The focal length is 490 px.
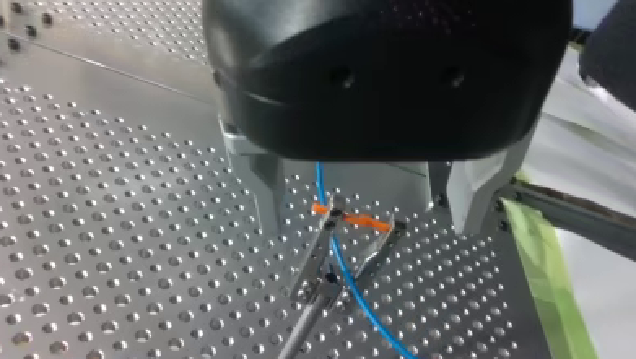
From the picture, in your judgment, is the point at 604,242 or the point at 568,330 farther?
the point at 604,242

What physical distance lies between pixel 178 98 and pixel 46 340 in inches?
10.46

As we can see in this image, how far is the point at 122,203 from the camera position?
369 millimetres

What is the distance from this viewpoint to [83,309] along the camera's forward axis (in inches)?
11.84

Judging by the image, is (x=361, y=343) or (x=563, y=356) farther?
(x=563, y=356)

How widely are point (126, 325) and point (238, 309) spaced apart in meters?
0.070

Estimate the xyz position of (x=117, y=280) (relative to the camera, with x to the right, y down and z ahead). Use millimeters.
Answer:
(-129, 65, 322)

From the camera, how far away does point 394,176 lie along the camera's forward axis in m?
0.505

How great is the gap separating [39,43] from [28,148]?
15.0 centimetres

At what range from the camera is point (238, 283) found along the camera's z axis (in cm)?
34.8

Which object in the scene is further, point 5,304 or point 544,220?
point 544,220

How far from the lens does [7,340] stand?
10.80 inches

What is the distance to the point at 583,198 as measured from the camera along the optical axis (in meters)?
0.598

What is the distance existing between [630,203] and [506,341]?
1.212 ft

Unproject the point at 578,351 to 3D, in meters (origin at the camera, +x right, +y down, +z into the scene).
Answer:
(0.219, 0.145, 0.406)

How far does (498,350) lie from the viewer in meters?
0.379

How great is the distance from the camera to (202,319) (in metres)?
0.320

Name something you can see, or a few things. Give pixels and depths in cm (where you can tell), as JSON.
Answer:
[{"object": "fork clip", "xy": [332, 223], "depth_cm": 19.5}, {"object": "blue cable", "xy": [345, 275]}]
